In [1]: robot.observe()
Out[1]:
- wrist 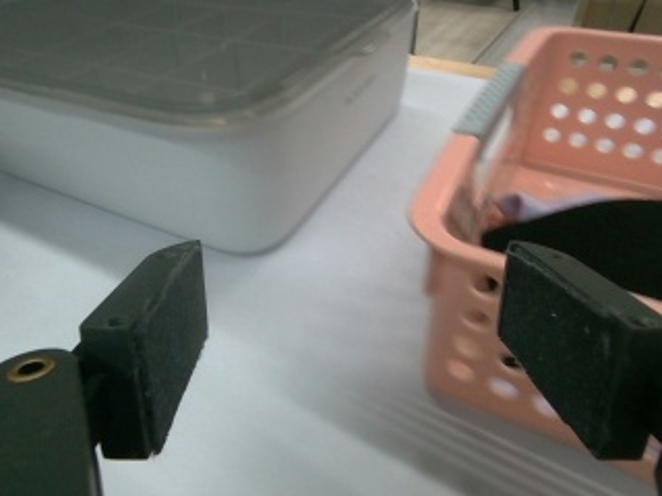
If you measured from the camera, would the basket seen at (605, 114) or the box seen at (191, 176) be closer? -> box
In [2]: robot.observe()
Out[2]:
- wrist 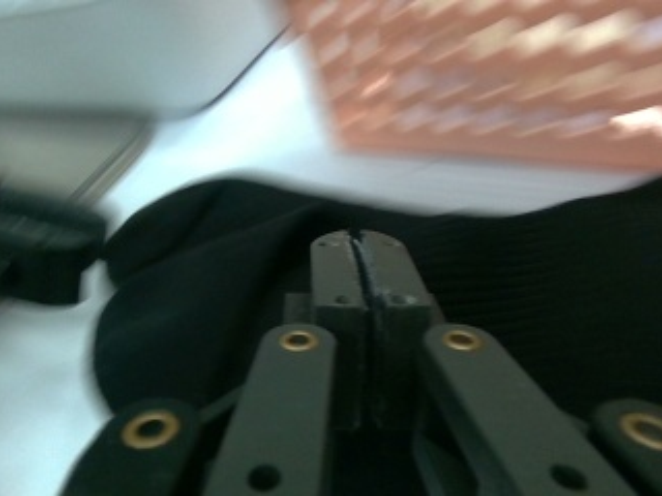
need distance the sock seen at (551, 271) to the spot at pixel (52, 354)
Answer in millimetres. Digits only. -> 183
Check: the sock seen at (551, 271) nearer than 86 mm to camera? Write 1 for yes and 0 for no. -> 0
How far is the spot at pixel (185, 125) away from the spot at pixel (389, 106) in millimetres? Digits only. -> 148
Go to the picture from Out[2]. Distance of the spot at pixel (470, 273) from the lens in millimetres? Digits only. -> 124
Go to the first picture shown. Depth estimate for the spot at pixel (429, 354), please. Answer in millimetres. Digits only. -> 168
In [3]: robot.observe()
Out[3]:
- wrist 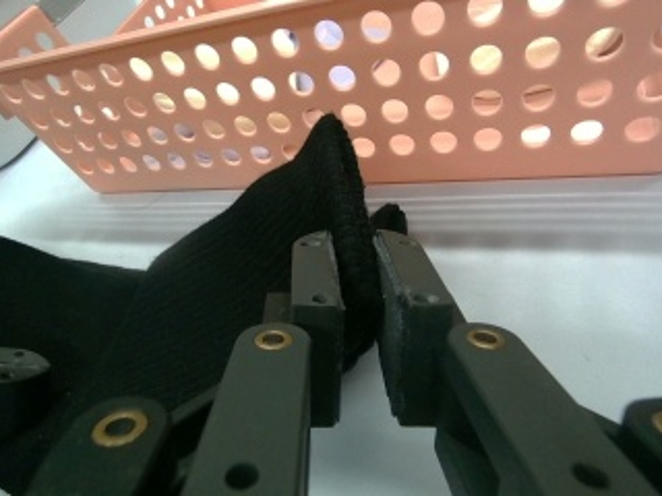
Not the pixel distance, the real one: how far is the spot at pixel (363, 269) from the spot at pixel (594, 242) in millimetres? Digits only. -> 91
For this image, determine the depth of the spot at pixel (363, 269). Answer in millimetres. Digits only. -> 98
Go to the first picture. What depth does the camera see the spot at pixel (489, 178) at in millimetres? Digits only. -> 209
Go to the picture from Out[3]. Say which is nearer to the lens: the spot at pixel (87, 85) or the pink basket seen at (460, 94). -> pink basket seen at (460, 94)
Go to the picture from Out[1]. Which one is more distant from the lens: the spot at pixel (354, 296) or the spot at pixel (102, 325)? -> spot at pixel (354, 296)
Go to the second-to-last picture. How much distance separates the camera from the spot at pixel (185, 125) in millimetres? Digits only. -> 275
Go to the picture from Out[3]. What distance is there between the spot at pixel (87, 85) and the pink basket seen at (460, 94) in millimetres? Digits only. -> 145
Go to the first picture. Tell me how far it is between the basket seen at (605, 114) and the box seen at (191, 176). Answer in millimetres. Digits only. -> 237
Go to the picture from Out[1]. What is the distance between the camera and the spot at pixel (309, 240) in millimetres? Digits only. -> 252
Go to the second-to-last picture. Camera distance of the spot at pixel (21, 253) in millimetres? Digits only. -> 125
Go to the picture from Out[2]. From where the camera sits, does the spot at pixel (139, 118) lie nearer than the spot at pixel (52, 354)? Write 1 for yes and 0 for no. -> 0
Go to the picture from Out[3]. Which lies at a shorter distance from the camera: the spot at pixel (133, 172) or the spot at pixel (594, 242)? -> spot at pixel (594, 242)
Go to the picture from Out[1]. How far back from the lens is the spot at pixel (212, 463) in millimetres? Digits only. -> 162
